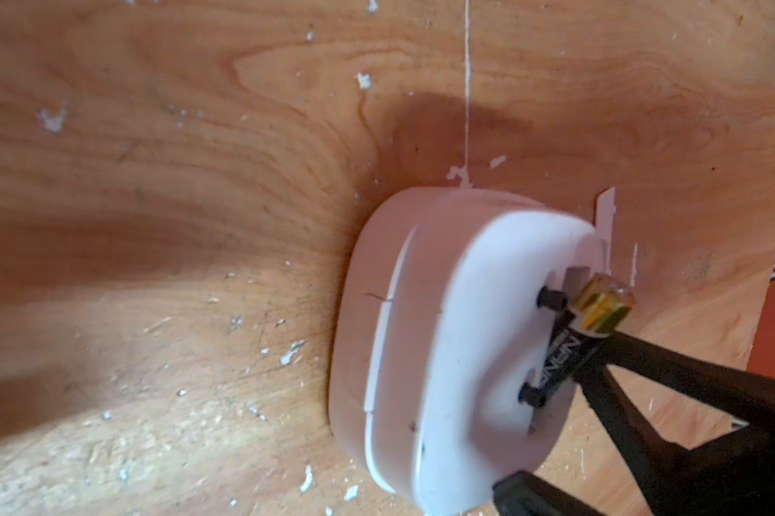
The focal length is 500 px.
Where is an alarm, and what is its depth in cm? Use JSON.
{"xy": [440, 346], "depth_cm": 13.0}
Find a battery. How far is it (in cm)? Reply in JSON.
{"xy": [569, 346], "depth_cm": 15.7}
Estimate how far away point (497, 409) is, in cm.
15.1
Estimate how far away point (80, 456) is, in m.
0.112
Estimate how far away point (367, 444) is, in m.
0.145
